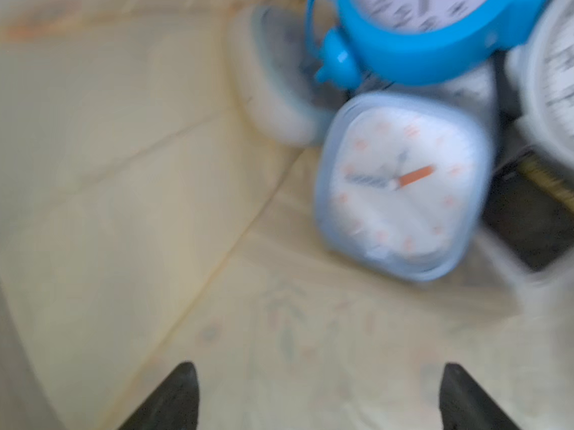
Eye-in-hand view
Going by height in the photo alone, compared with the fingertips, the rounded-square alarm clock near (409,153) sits higher.
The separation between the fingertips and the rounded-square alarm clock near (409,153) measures 13.4 centimeters.
